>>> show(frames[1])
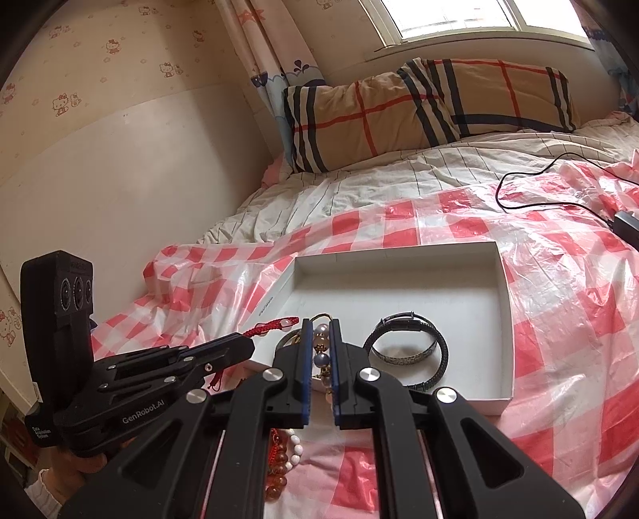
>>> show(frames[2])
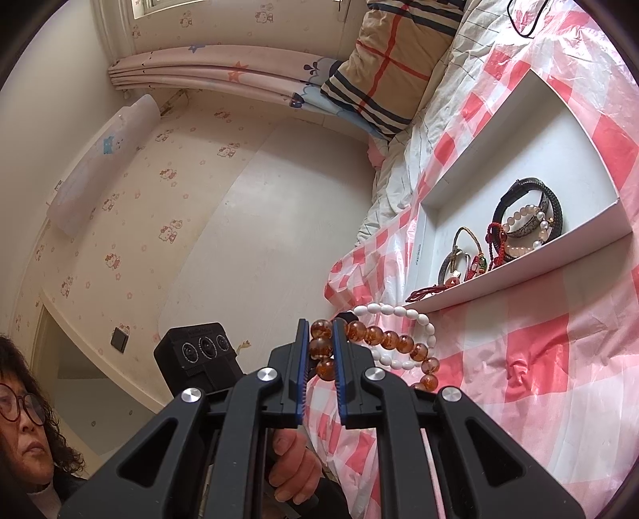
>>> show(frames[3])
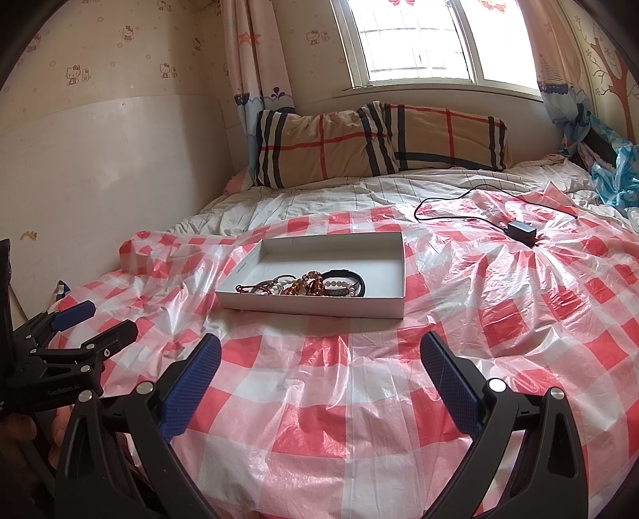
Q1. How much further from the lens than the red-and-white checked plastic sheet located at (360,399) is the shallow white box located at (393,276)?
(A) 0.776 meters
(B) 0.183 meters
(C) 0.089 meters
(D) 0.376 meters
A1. B

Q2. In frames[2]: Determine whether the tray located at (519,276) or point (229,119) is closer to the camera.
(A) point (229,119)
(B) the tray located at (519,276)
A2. B

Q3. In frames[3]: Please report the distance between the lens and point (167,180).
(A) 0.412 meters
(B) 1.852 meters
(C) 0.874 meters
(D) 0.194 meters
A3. C

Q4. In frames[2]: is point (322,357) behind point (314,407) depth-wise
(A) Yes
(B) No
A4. B

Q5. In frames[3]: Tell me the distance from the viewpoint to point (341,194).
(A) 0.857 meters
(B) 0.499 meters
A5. A

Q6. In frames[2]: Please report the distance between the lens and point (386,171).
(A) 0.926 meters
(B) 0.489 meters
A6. A

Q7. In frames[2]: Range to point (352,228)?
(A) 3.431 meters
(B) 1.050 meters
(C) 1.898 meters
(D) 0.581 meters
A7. B

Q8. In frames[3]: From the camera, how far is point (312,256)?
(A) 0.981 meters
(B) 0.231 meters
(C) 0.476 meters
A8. C

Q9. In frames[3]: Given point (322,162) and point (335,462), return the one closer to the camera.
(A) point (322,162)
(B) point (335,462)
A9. B

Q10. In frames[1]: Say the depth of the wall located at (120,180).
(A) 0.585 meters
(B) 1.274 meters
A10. A

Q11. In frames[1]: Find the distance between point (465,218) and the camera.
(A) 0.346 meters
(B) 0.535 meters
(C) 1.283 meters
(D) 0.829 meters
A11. A

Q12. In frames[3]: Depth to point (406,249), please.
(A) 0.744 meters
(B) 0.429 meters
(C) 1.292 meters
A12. B

